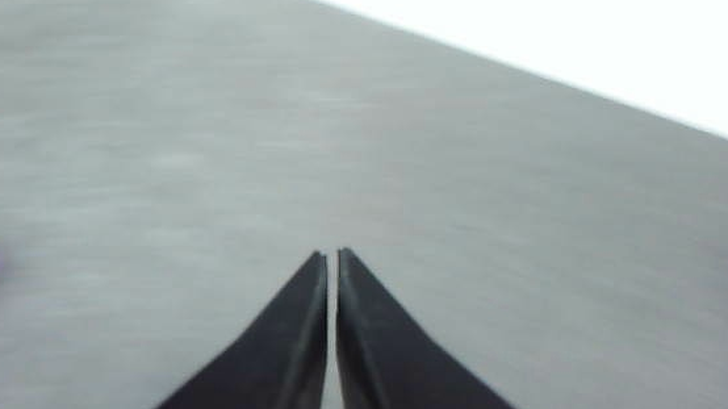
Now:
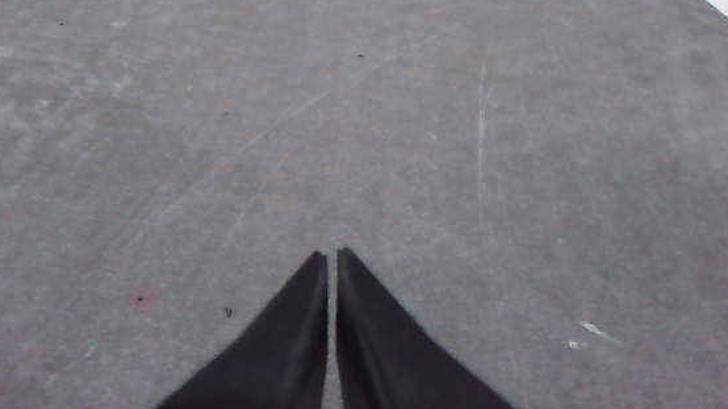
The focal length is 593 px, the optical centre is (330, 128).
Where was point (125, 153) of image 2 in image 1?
hidden
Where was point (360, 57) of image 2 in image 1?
[479, 235]
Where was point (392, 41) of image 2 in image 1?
[514, 219]
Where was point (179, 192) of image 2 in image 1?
hidden
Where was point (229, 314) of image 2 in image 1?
out of view
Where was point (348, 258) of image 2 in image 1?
on the gripper
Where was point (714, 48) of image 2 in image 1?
out of view
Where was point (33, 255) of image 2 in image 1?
out of view
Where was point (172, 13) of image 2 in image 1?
[325, 140]
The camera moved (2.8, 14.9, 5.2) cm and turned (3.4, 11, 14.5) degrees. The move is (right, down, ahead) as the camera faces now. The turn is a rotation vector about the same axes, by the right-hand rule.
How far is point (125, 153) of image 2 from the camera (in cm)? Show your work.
Match in image 1: hidden, so can't triangulate
Depth: about 32.6 cm
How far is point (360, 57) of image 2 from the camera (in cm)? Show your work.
Match in image 1: (479, 235)
Lens distortion: small
With the camera's turn undone = (479, 235) rotated by (-3.4, -11, -14.5) degrees = (390, 241)
Shift in y = 241 - 57 = 184 px
Pixels from centre = 241 - 128 = 113 px
Depth = (focal length * move down - pixels from centre * move ahead) / shift = (593 * 14.9 - 113 * 5.2) / 184 = (8835.7 - 587.6) / 184 = 8248.1 / 184 = 44.8 cm
